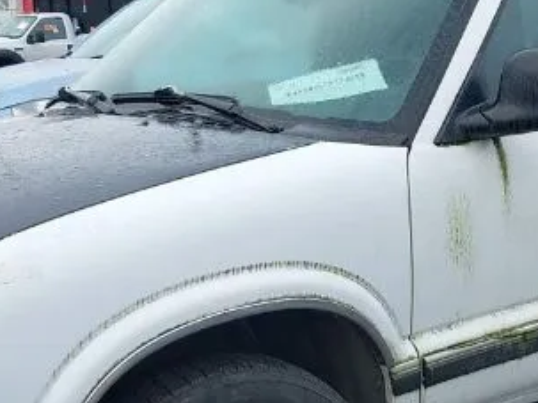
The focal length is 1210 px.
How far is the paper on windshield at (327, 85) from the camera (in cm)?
330.8
